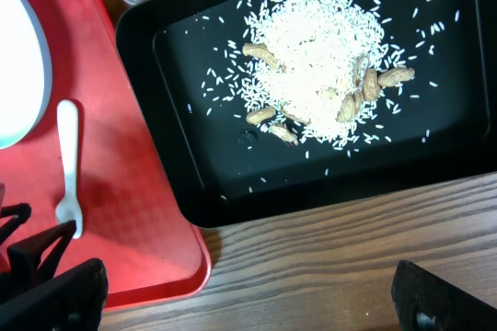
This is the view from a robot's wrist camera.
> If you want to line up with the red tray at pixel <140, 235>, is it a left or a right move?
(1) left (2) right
(1) left
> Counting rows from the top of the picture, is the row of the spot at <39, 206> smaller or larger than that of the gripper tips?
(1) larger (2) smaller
(2) smaller
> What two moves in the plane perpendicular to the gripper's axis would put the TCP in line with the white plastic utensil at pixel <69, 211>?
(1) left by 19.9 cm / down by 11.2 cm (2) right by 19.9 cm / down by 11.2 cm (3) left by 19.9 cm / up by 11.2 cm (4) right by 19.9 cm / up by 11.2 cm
(1) left by 19.9 cm / down by 11.2 cm
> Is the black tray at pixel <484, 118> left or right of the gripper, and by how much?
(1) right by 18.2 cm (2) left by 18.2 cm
(1) right by 18.2 cm
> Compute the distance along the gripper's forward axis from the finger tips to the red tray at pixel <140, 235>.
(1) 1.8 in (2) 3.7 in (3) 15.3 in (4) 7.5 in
(4) 7.5 in
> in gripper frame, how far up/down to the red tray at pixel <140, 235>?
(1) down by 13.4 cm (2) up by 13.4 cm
(1) down by 13.4 cm
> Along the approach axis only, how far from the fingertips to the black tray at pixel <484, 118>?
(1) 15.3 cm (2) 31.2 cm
(1) 15.3 cm
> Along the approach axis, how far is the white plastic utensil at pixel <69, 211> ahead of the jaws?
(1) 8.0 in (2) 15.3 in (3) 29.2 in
(1) 8.0 in
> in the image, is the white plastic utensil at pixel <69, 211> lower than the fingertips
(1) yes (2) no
(2) no
